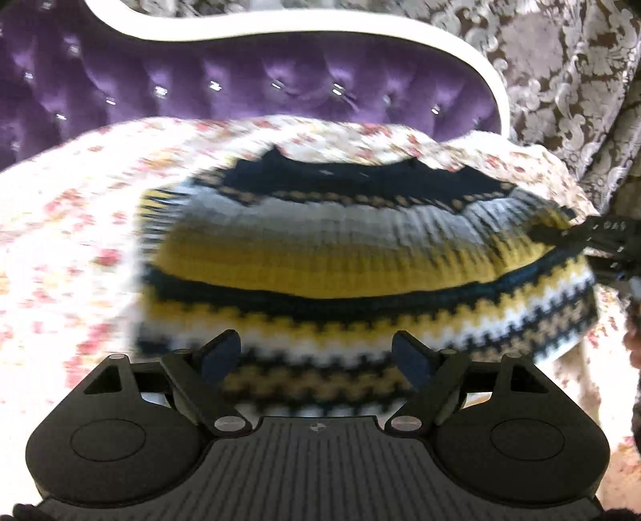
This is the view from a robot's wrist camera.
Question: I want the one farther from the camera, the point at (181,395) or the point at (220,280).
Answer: the point at (220,280)

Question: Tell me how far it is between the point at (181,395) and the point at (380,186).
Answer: about 0.257 m

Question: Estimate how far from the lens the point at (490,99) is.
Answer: about 0.429 m

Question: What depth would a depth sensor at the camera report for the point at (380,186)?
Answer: about 0.279 m

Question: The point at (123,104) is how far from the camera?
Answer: about 0.339 m

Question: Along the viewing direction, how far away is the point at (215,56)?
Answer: about 0.340 m

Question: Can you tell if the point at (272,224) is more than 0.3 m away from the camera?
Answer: no

